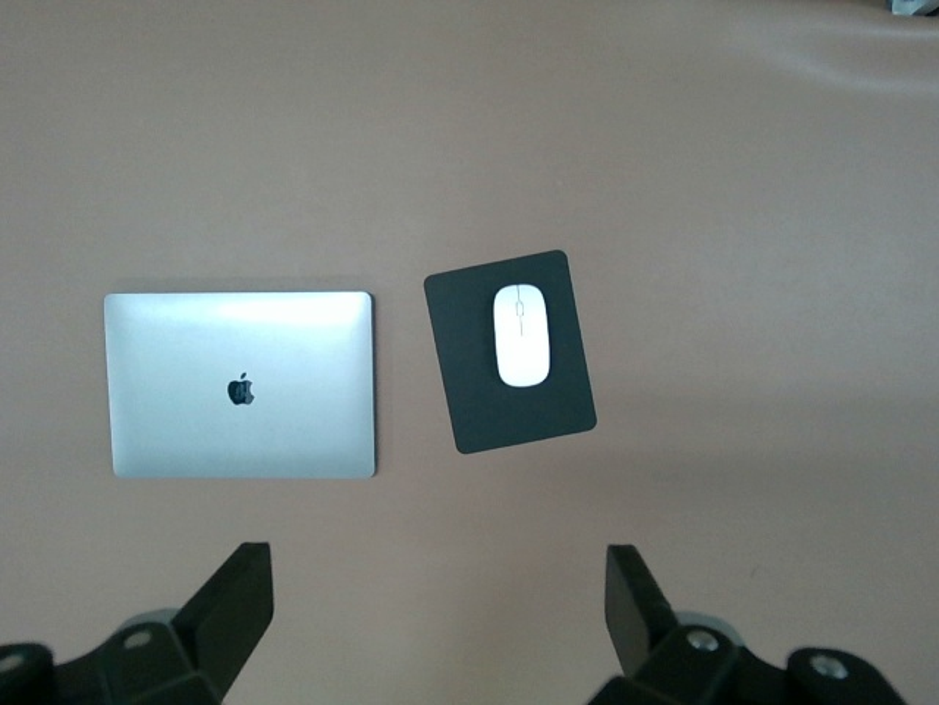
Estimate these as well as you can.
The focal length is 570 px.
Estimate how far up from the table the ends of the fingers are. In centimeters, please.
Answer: 48.8
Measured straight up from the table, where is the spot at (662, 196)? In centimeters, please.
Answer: 0.0
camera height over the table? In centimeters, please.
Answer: 64.8
